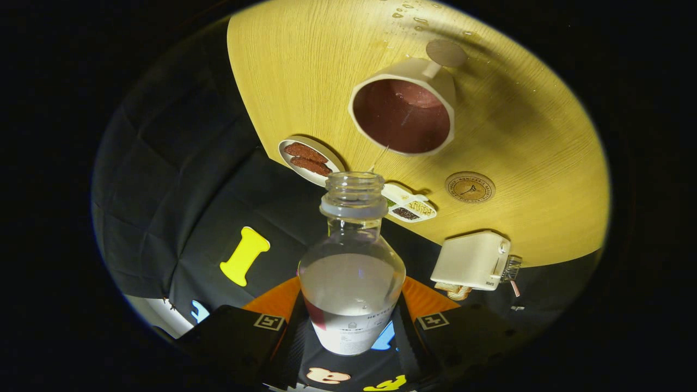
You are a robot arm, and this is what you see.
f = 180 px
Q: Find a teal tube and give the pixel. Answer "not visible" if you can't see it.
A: not visible
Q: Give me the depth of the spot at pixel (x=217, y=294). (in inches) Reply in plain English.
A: Roughly 22.4 inches.
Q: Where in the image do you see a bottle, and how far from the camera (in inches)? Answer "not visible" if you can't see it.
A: (x=351, y=272), 3.3 inches
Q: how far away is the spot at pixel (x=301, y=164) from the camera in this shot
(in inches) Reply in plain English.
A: Depth: 20.0 inches.
